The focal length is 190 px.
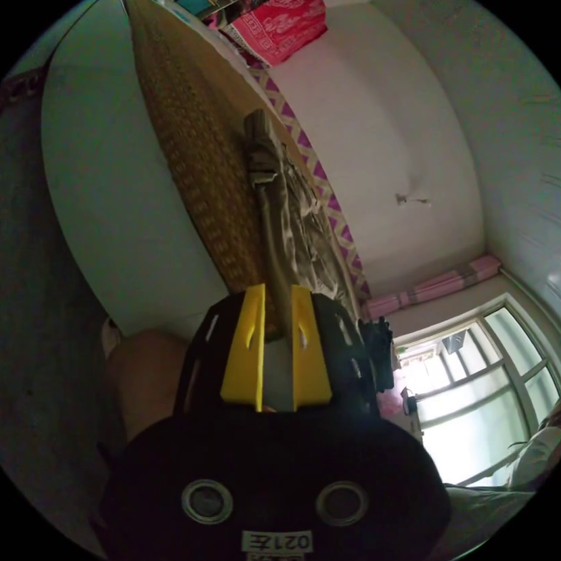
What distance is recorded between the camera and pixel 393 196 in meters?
2.38

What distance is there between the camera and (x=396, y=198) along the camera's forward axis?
2.38m

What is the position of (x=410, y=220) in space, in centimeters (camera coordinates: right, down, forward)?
(202.0, -95.0, 248.7)

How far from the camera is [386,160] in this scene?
2118 millimetres

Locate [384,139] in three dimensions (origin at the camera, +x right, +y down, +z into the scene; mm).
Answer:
(1399, -1926, 1957)

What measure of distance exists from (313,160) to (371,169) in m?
0.83

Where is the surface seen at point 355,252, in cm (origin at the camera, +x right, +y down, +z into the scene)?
(123.0, -47.2, 297.6)

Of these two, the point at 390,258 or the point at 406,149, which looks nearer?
the point at 406,149

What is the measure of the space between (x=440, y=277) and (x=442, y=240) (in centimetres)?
64.7

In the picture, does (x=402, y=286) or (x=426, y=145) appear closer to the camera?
(x=426, y=145)

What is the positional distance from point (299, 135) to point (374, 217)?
161.5cm

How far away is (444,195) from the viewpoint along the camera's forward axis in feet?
6.90

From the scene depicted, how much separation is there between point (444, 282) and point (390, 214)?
1535 mm

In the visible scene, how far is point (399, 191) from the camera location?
7.569 feet

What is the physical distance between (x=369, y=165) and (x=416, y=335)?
104.76 inches

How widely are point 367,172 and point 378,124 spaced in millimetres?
726

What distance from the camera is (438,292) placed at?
2.61 m

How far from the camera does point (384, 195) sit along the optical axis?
7.894ft

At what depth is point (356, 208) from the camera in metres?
2.60

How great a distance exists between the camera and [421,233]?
2.54 meters
